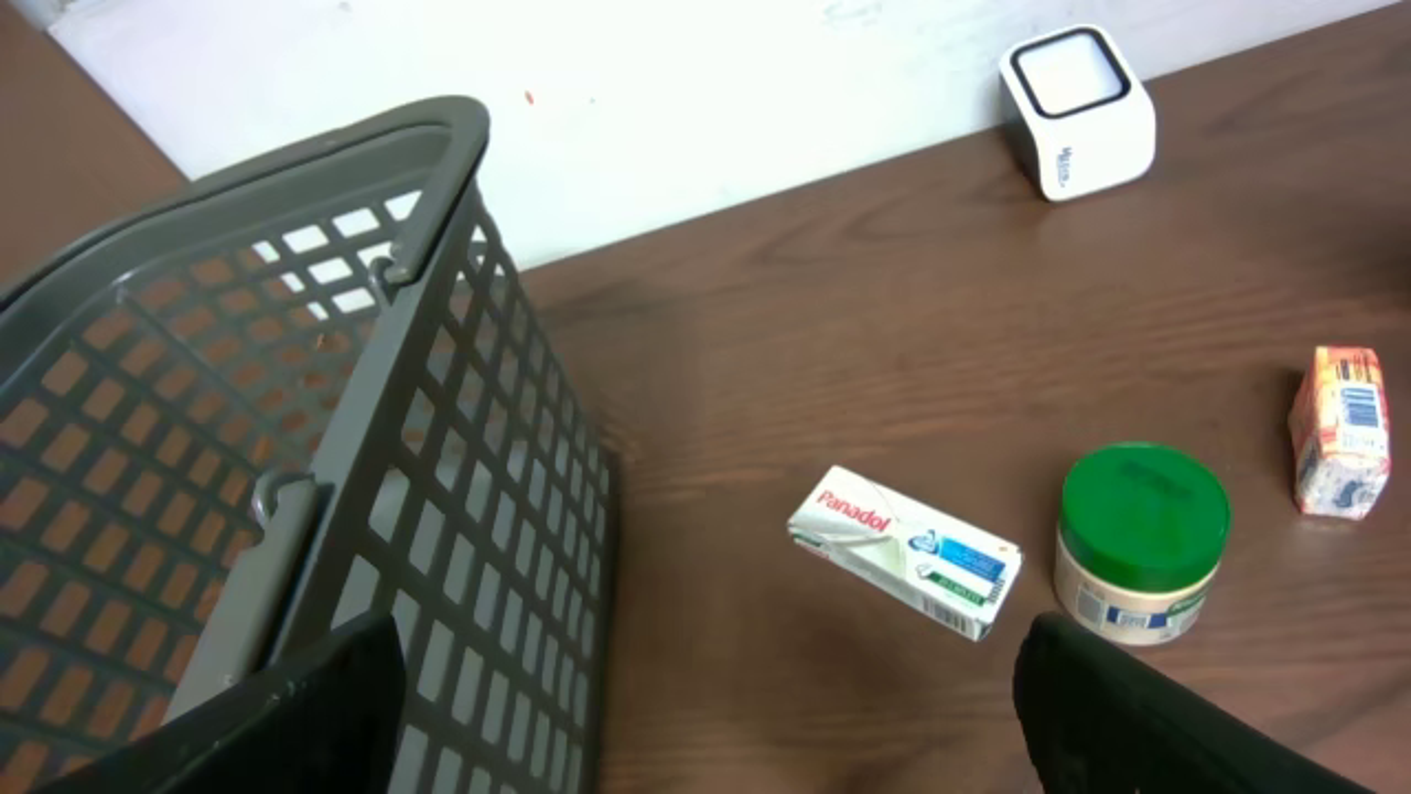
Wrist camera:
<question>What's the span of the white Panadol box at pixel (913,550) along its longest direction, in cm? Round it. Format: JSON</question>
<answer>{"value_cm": 12}</answer>
